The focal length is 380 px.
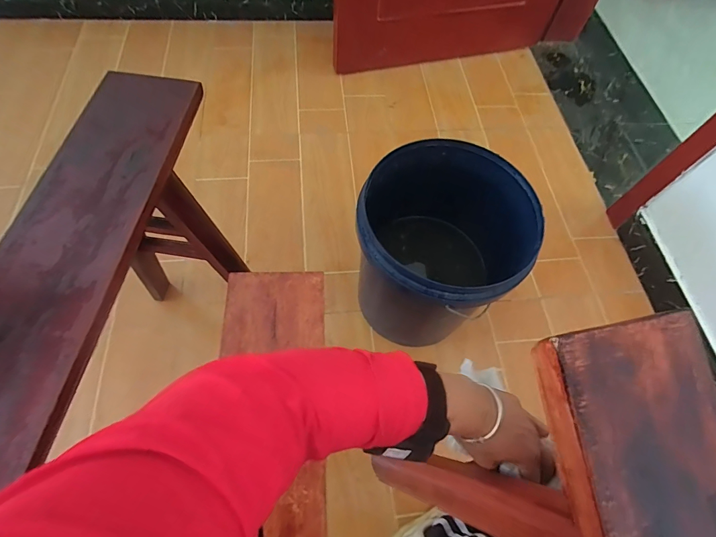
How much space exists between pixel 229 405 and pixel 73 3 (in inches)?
49.43

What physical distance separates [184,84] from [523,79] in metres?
1.19

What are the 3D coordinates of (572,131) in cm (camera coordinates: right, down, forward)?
(68.7, -43.9, 122.3)

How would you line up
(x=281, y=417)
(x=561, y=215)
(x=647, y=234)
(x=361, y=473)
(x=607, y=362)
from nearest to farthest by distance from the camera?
(x=281, y=417) → (x=607, y=362) → (x=361, y=473) → (x=647, y=234) → (x=561, y=215)

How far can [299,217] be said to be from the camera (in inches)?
39.49

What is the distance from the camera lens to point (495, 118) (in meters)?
1.23

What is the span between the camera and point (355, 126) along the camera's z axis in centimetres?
113.2

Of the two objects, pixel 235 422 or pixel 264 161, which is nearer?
pixel 235 422

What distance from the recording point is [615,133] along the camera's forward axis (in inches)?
48.47

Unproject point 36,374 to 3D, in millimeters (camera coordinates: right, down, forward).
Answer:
(-300, 99, 354)

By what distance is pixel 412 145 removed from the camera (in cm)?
68.1

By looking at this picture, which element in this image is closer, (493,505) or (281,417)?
(281,417)

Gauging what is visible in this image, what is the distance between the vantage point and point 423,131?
1.14 metres

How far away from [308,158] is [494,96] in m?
0.67

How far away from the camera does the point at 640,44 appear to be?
1.42 metres

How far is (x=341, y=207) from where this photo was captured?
1019mm

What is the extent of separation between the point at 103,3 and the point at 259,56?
41.4cm

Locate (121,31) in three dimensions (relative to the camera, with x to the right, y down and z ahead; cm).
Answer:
(-68.6, -68.8, 109.9)

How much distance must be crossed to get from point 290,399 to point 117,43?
51.62 inches

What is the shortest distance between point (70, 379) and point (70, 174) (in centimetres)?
23.6

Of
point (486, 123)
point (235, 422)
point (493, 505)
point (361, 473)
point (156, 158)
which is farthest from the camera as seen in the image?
point (486, 123)

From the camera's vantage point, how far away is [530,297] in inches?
38.30

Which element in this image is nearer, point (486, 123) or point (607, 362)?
point (607, 362)
